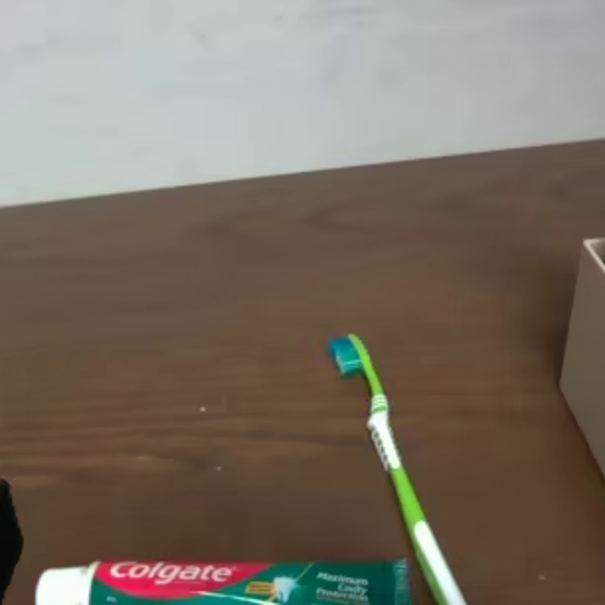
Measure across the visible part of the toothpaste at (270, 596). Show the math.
Real size ~ 14.9 cm
Endpoints: (36, 596), (408, 596)
Size in the image = 408 - 36 = 372 px
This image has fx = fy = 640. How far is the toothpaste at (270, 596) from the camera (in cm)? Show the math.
Distance from the camera = focal length * real size / size in the image = 640 * 14.9 / 372 = 25.6 cm
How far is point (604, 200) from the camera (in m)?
0.53
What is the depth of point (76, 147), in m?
0.59
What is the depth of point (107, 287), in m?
0.48
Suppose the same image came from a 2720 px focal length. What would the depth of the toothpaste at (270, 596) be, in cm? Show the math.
Distance from the camera = focal length * real size / size in the image = 2720 * 14.9 / 372 = 108.9 cm
